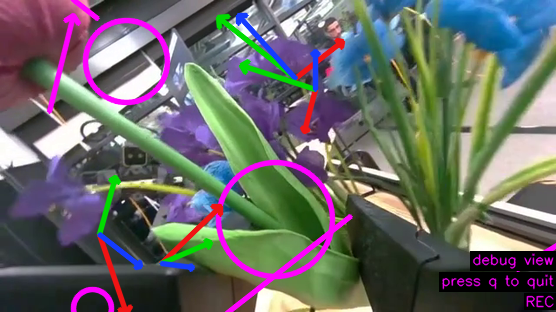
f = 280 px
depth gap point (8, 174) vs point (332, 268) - 201 cm
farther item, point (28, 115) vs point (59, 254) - point (28, 115)
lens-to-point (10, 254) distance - 209 cm
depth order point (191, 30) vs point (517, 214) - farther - point (191, 30)
